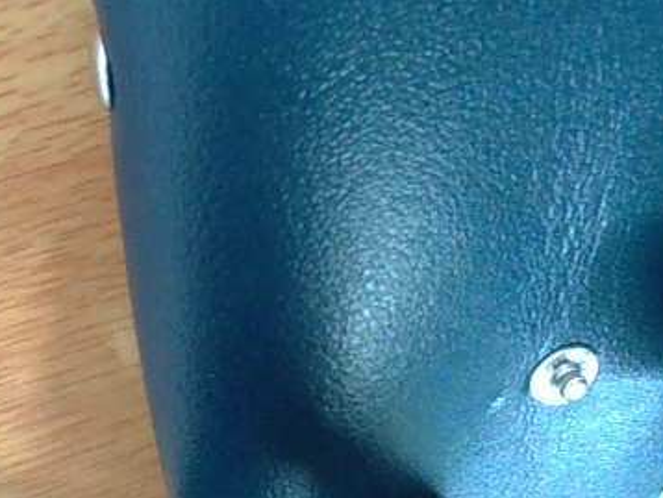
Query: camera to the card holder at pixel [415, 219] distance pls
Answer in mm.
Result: Somewhere near 68 millimeters.
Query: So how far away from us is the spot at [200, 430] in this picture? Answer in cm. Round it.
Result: Roughly 7 centimeters.
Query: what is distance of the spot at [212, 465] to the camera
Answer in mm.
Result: The spot at [212, 465] sits about 73 millimeters away.
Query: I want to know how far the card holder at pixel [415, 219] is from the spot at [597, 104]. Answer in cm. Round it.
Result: It comes to 2 centimeters.
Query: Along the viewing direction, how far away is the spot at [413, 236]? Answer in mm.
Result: Looks like 68 millimeters.
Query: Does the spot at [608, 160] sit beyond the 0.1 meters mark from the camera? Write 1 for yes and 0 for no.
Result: 0
